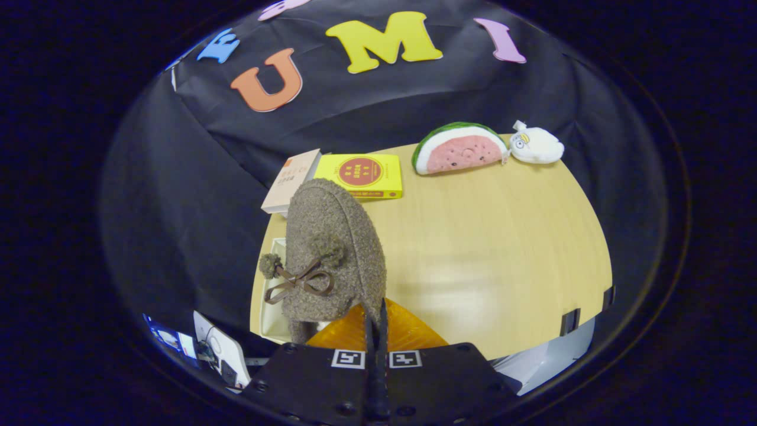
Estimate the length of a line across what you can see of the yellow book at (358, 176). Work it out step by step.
Real size: about 26.6 cm
Opposite edges: (313, 176), (401, 176)
Size in the image = 401 - 313 = 88 px
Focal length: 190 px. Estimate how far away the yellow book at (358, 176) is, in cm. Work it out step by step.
Depth = focal length * real size / size in the image = 190 * 26.6 / 88 = 57.4 cm
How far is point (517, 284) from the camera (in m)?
0.33
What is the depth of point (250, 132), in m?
0.66
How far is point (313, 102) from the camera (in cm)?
59.6
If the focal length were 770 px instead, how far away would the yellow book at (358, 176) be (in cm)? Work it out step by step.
Depth = focal length * real size / size in the image = 770 * 26.6 / 88 = 232.8 cm
